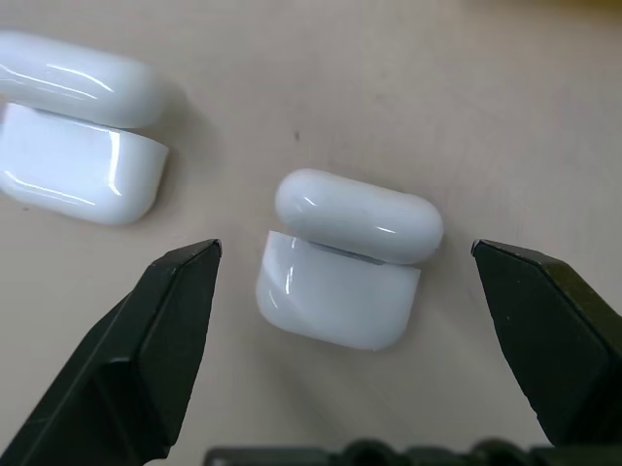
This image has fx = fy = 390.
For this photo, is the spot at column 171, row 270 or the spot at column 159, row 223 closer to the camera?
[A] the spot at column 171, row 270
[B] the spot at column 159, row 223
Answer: A
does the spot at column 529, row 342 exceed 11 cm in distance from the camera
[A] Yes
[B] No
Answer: B
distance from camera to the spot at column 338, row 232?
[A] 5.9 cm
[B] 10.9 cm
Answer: B
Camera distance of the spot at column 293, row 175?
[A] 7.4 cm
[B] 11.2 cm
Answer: B
